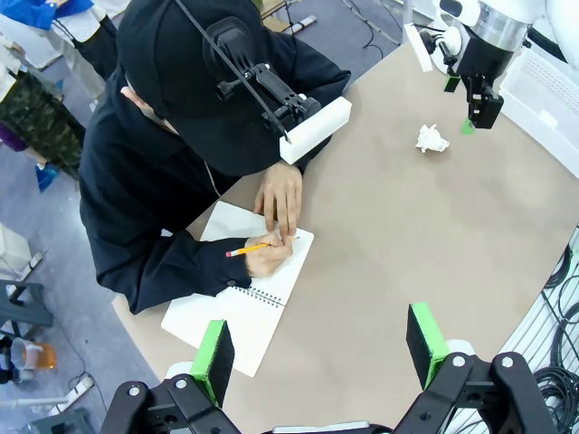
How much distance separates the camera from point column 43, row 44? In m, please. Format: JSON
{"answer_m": 2.35}
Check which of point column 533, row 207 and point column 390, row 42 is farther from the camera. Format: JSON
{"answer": "point column 390, row 42"}
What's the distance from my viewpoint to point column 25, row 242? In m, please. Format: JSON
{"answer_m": 1.78}
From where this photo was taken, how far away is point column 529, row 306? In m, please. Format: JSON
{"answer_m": 0.48}
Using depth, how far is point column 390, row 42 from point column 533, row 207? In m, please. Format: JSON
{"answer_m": 1.75}
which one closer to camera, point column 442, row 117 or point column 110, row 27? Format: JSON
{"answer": "point column 442, row 117"}
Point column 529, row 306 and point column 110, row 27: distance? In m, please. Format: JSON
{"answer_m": 2.05}
